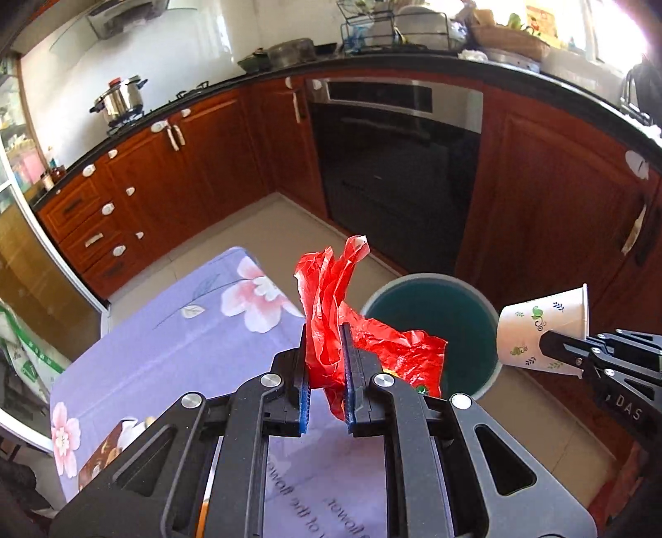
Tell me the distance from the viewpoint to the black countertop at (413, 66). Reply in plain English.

Roughly 37.4cm.

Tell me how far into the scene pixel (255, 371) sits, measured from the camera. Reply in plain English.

Depth: 28.6cm.

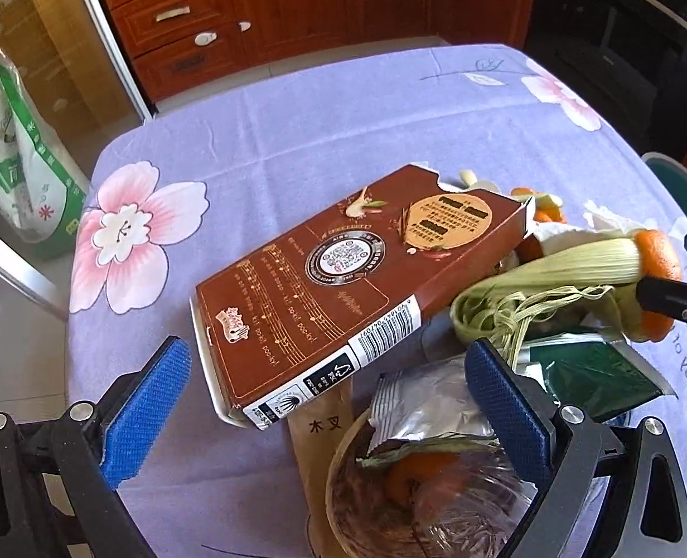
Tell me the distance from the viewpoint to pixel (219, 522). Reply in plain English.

Roughly 15.1cm.

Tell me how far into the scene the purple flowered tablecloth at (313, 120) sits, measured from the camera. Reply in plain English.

Depth: 29.9cm.

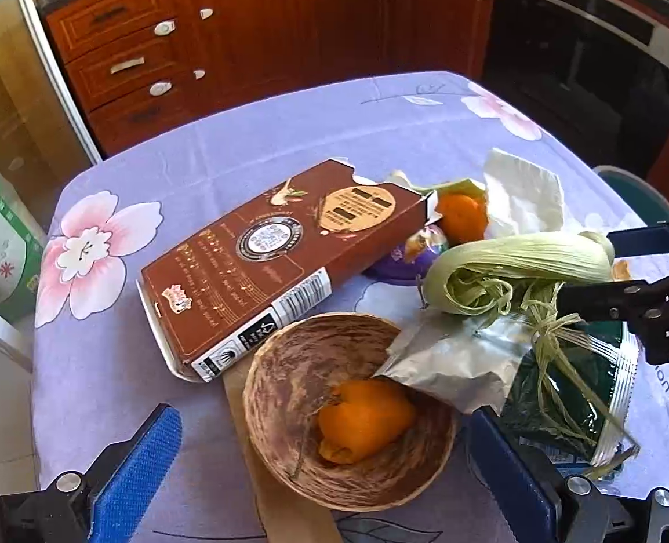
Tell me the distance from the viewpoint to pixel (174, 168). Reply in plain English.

Roughly 33.5cm.

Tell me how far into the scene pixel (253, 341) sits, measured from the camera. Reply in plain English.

Depth: 18.1cm.

